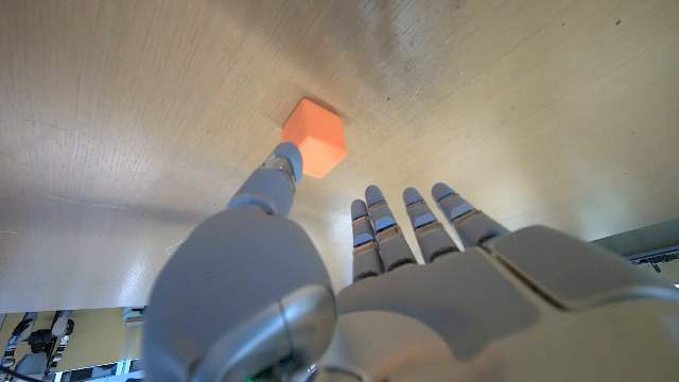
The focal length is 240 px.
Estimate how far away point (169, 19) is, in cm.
14.1
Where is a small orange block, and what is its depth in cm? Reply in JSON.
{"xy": [312, 127], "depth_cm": 18.5}
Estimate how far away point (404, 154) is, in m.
0.284
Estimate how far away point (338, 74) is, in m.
0.184
